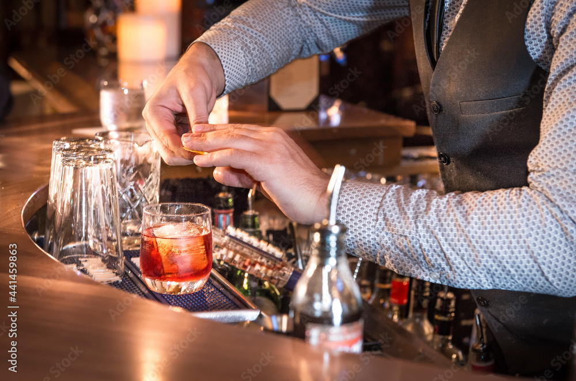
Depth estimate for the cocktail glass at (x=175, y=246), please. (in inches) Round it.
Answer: 39 inches
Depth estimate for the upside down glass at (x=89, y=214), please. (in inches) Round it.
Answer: 41 inches
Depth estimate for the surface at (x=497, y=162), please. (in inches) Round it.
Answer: 51 inches
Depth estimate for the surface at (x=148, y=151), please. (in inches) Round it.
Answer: 48 inches
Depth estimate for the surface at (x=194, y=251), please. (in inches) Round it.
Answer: 40 inches
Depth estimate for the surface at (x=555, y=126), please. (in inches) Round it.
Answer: 40 inches
